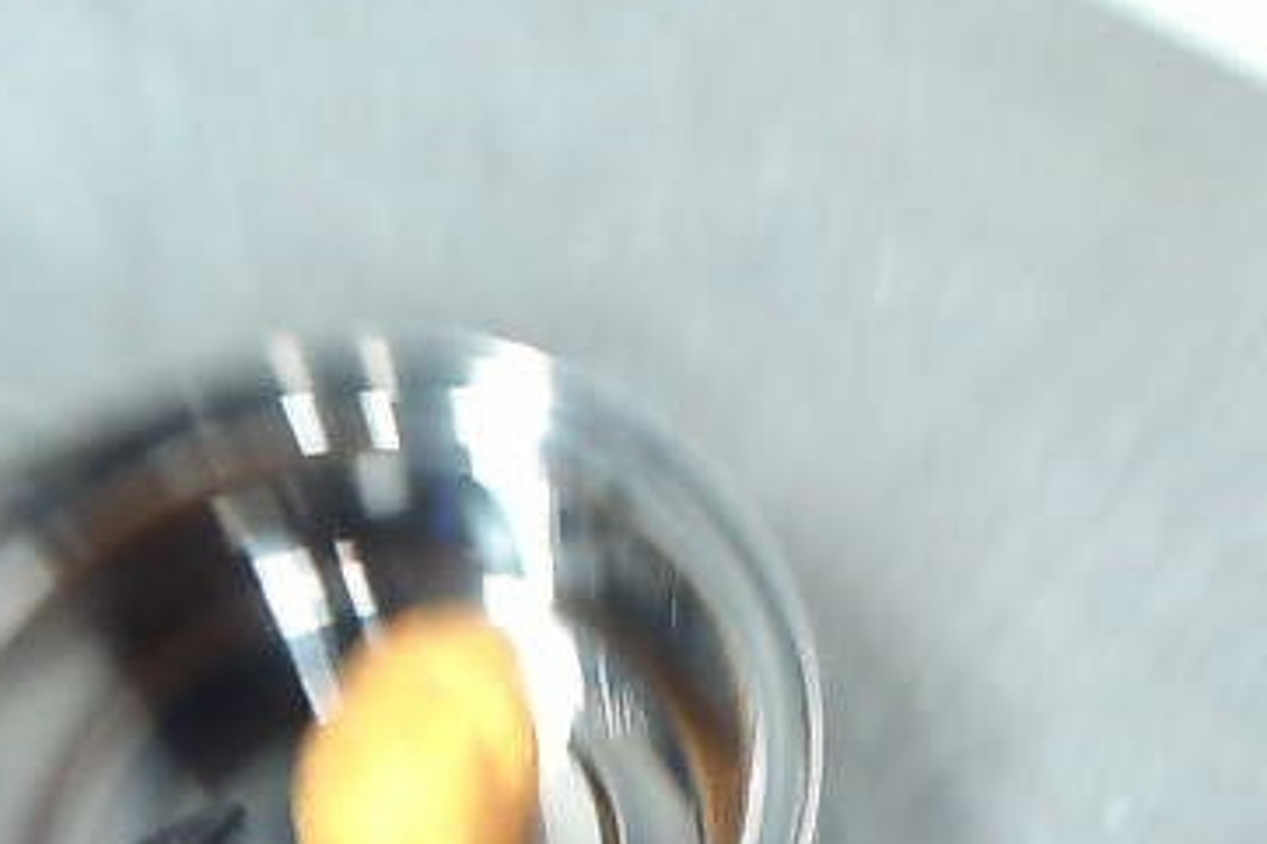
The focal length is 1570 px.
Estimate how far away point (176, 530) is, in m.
0.445
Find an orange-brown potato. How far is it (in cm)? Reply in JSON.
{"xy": [414, 782], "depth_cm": 41.6}
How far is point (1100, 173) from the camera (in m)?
0.703
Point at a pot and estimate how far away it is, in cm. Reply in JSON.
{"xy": [775, 751], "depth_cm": 39.3}
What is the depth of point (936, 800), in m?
0.537
